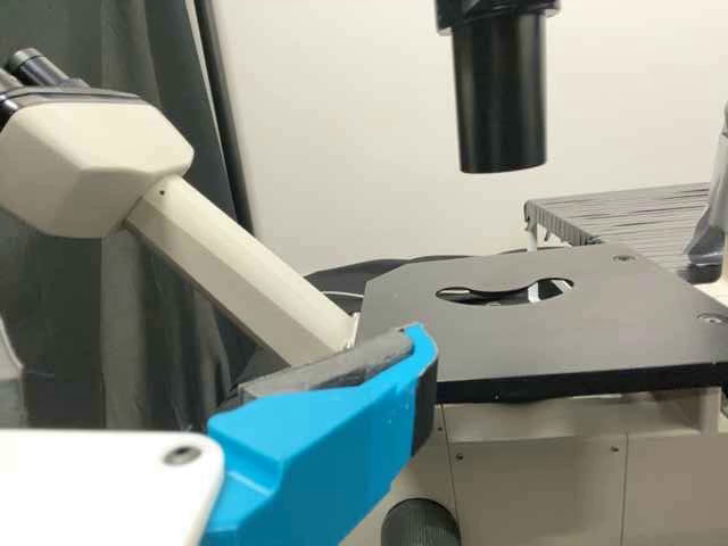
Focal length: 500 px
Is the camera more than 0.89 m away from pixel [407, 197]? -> yes
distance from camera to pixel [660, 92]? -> Close to 1.099 m.
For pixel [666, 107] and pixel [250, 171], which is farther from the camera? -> Pixel [250, 171], it's more distant.
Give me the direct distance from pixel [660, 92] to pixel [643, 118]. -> roughly 0.060 m
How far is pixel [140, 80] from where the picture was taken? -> Depth: 1.053 m.
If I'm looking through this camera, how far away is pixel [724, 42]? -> The camera is 1.044 m from pixel [724, 42].
